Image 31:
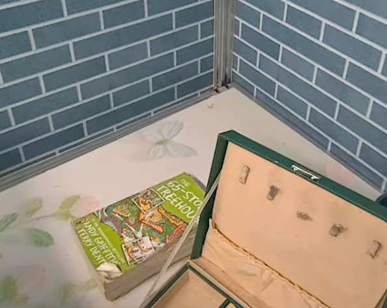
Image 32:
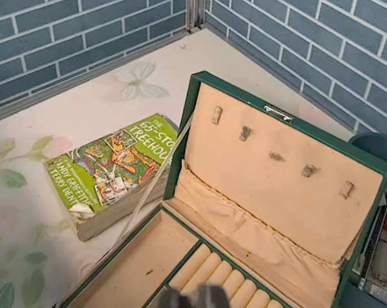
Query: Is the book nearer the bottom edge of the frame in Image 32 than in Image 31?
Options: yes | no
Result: no
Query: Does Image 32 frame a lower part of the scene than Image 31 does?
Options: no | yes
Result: yes
